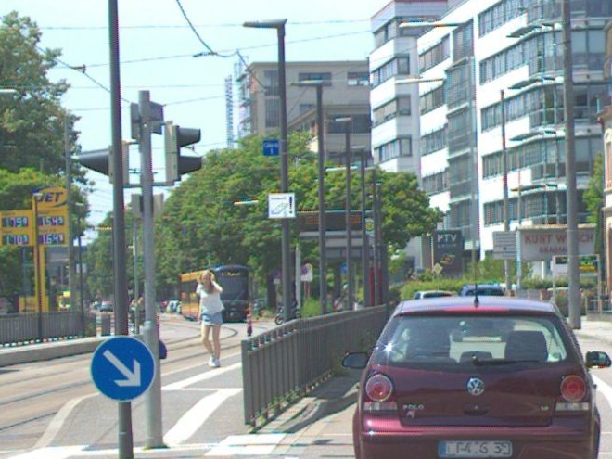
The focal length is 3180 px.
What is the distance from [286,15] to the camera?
39709 millimetres

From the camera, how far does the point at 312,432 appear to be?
101ft

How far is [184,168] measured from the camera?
28980 millimetres

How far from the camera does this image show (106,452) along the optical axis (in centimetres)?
2831

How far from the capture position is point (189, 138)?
101 feet
